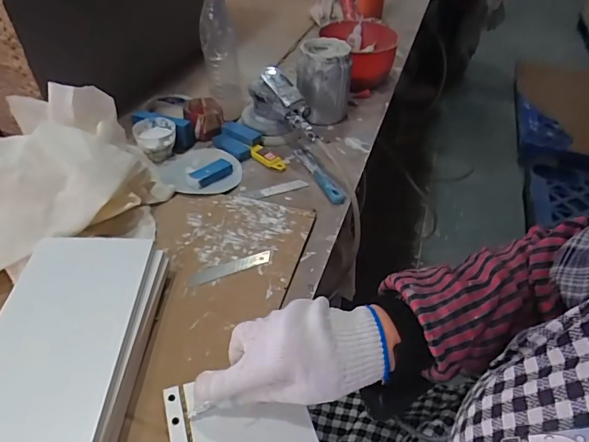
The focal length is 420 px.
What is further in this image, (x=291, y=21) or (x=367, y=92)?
(x=291, y=21)

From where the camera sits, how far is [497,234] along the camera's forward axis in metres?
1.908

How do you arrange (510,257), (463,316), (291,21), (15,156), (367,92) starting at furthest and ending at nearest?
(291,21)
(367,92)
(15,156)
(510,257)
(463,316)

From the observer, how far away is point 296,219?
568mm

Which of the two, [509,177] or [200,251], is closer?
[200,251]

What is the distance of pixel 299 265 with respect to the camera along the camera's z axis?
1.699ft

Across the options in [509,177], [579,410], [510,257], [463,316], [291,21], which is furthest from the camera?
[509,177]

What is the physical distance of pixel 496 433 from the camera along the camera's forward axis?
237 mm

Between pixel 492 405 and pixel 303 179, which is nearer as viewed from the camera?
pixel 492 405

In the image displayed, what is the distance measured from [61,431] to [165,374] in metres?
0.106

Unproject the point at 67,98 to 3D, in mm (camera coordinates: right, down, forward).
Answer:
(-273, -148, 509)

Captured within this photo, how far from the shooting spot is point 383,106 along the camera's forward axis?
822 millimetres

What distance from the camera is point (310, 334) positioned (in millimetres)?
334

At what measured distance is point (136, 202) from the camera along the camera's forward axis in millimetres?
521

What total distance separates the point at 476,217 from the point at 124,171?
1.716 m

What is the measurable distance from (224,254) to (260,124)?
279 mm

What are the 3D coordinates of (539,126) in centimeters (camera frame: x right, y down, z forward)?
(129.5, -50.0, 223.6)

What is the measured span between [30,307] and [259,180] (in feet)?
1.107

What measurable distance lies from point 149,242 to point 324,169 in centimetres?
29.8

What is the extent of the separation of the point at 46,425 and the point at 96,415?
0.042m

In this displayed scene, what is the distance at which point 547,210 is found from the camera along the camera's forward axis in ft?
5.570

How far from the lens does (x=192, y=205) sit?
1.911 ft

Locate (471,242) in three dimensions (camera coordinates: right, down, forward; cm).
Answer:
(78.7, 9.4, 188.4)
